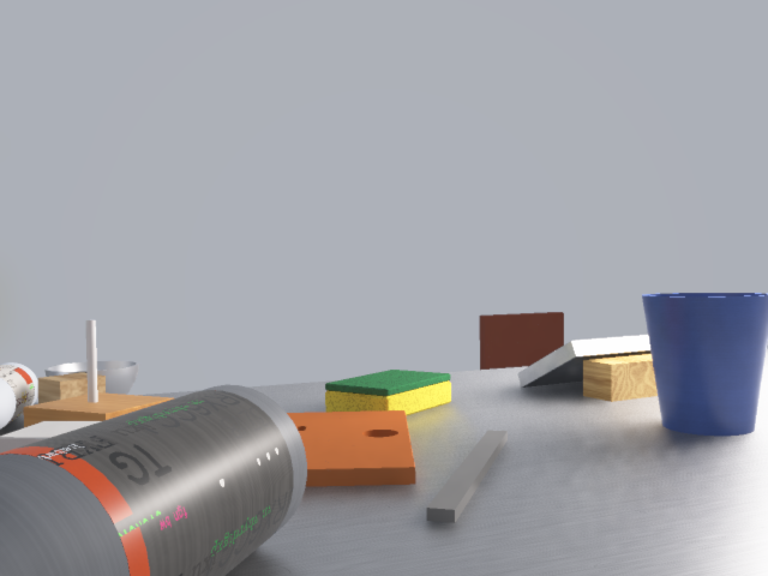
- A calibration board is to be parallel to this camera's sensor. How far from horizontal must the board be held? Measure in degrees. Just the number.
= 89
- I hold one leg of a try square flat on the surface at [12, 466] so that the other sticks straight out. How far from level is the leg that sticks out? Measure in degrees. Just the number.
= 80
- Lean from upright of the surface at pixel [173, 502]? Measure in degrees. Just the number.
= 27
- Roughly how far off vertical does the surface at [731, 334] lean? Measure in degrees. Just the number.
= 8
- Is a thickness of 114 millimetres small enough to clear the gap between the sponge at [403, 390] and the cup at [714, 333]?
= Yes
